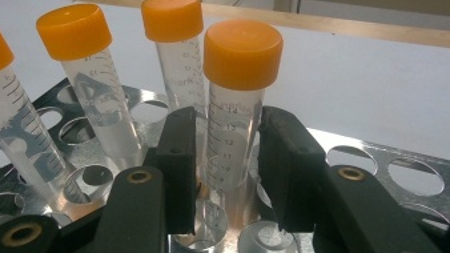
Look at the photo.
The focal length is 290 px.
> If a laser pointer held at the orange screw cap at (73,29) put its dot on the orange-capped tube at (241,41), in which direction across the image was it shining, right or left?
right
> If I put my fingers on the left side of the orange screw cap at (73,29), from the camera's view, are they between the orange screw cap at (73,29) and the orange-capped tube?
no
